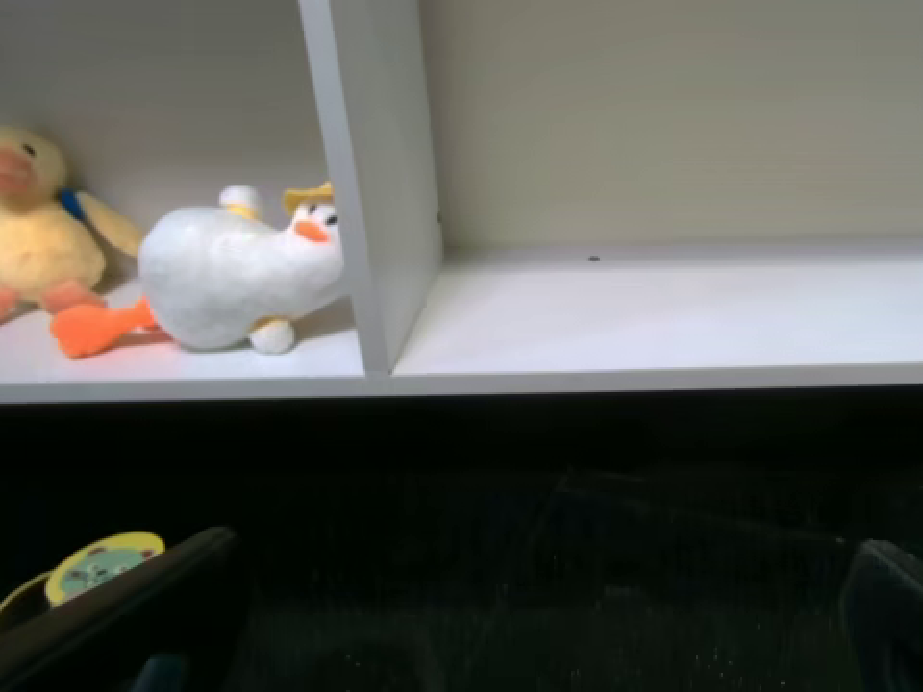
Is the round yellow cat-faced rattle drum still farther away than 30 centimetres along the line the tool tip is pointing?
A: No B: Yes

A: No

Is the duck at (31, 220) still farther away than 12 centimetres along the line the tool tip is pointing?
A: Yes B: No

A: Yes

What direction, left or right, puts the gripper in line with the round yellow cat-faced rattle drum?
A: left B: right

A: left

Does the robot need to move its hand up or down, as its camera sees things, to point at the round yellow cat-faced rattle drum?
A: down B: up

A: down

Is the duck at (31, 220) right of the gripper or left of it?
A: right B: left

B: left

